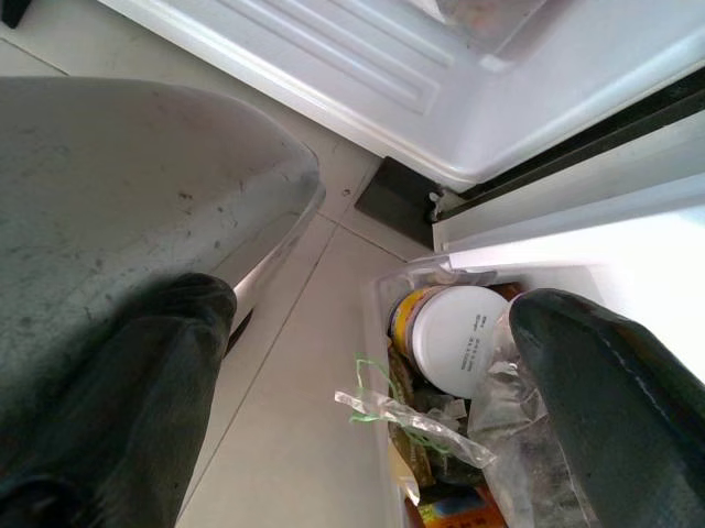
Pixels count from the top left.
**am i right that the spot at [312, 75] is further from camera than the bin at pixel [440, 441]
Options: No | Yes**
Yes

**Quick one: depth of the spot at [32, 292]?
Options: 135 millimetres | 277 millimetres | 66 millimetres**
66 millimetres

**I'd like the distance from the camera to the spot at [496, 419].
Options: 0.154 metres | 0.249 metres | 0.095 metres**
0.249 metres

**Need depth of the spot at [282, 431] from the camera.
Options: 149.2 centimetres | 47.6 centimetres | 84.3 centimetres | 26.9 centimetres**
47.6 centimetres

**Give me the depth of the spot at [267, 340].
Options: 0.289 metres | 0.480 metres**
0.480 metres

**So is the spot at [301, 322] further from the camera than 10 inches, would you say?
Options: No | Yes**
Yes

